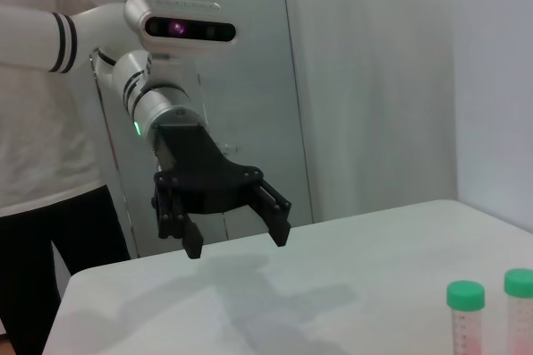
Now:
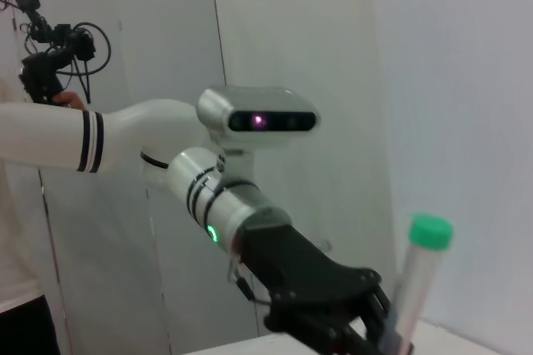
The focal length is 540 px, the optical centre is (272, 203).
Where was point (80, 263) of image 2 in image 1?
[137, 151]
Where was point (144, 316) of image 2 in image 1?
hidden
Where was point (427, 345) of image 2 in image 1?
[484, 237]
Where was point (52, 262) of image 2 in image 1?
[110, 150]
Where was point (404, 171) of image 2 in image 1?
[472, 46]
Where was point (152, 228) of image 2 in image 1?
[205, 116]
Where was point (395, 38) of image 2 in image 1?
out of view
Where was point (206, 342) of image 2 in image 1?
[262, 229]
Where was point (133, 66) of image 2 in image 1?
out of view
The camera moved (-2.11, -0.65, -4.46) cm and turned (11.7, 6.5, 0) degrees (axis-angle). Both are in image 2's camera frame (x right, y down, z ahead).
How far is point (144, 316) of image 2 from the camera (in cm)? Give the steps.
In image 1: hidden, so can't triangulate
Depth ≈ 194.4 cm
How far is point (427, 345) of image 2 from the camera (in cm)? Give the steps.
In image 1: (484, 237)
Lens distortion: small
Corrected for the turn = (484, 237) rotated by (-11.7, -6.5, 0) degrees = (422, 347)
Parallax in x = 422 - 427 = -5 px, too small to triangulate
Depth ≈ 77.6 cm
